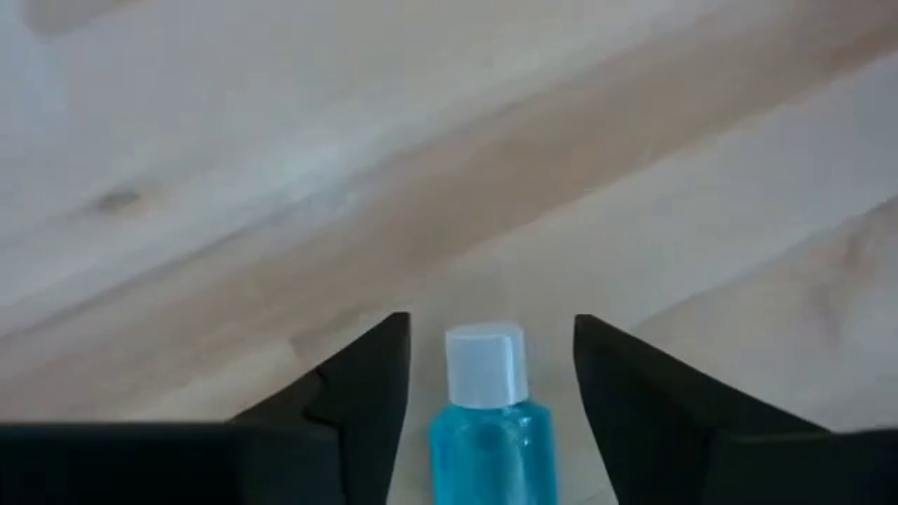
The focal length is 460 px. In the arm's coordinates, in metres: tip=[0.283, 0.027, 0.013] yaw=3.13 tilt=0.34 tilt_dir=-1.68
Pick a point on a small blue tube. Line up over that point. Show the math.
Small blue tube: pixel (486, 429)
Going straight down, the gripper lands at: (480, 312)
Gap right in the picture: about -0.001 m
Gap up in the picture: about -0.028 m
Picture right, in the arm's axes = (cos(yaw), sin(yaw)) = (cos(3.13), sin(3.13)) = (-1.000, 0.012)
Picture up, in the arm's axes = (-sin(yaw), cos(yaw)) = (-0.012, -1.000)
Move = gap right * picture right + gap up * picture up = -0.001 * (-1.000, 0.012) + (-0.028) * (-0.012, -1.000) = (0.001, 0.028) m
Goal = tip + move = (0.283, 0.027) + (0.001, 0.028) = (0.284, 0.055) m
Distance to move = sqrt(0.001^2 + 0.028^2) = 0.028 m
Lined up to begin with (within 0.02 m)? 0.028 >= 0.02, so no
